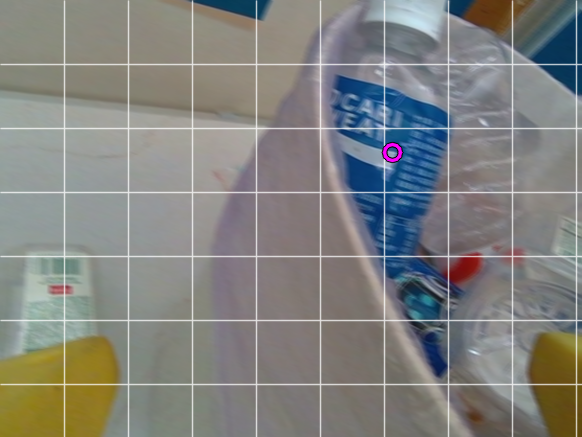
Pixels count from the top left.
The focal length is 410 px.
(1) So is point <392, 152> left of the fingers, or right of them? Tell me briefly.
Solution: From what I can see, right.
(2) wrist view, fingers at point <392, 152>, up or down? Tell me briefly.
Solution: Go up.
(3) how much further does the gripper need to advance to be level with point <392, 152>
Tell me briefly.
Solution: I'd say 7.0 cm.
